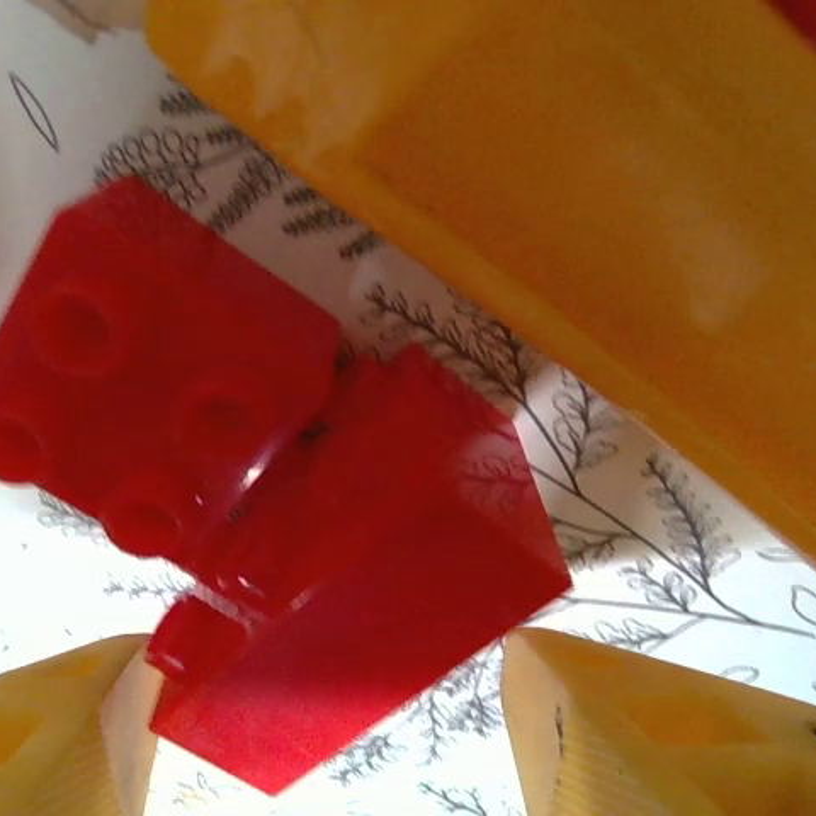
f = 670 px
Q: Before grasping, in my camera's picture, do I need to go up or down to point straight at the red plastic brick at (390, 544)? Return JSON.
A: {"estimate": "up"}
